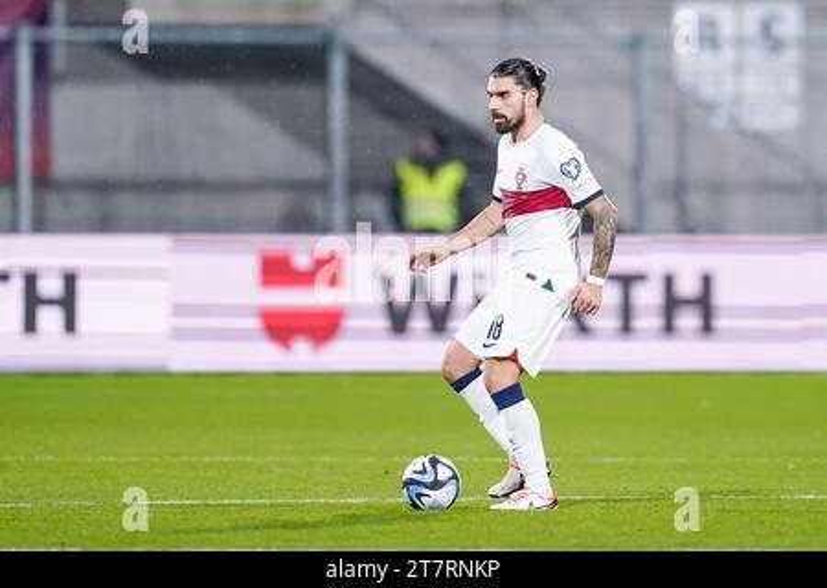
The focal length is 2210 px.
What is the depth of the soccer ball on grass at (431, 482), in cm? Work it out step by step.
Opposite edges: (401, 482), (461, 482)
Actual size ≈ 28.6 cm
Size in the image = 461 - 401 = 60 px
Depth = focal length * actual size / size in the image = 2210 * 28.6 / 60 = 1053.4 cm
